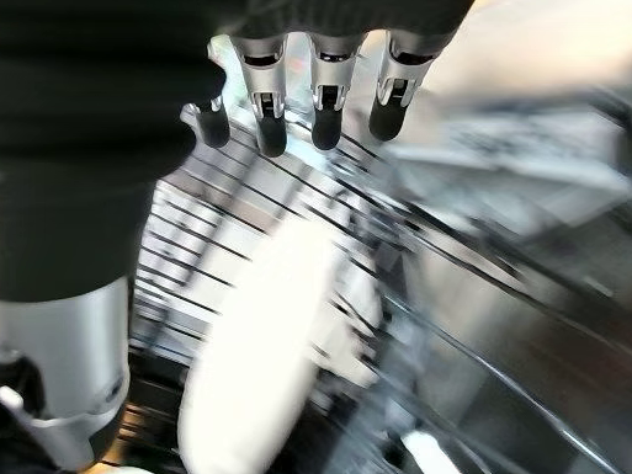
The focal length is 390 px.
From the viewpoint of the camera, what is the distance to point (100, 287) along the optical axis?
0.210 feet

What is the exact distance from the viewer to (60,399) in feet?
0.239

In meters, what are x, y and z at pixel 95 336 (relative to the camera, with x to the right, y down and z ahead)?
(-0.041, 0.019, 0.069)

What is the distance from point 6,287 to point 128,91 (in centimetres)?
3.7

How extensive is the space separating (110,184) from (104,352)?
38mm

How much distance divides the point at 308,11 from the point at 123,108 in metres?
0.040

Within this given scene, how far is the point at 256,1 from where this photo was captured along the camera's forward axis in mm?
61

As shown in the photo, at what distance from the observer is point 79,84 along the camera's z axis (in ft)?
0.147

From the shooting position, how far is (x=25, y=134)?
0.045 meters

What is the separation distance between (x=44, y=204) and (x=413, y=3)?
0.072 metres

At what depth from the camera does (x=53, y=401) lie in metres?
0.072

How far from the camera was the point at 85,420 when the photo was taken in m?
0.078

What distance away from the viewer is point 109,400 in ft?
0.259

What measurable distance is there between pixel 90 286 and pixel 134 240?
1.0 cm

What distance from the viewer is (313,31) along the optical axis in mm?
80

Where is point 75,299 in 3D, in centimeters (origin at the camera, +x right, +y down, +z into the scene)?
(-4.1, 1.1, 6.2)

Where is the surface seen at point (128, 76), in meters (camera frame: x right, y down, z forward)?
(-0.024, -0.021, 0.049)
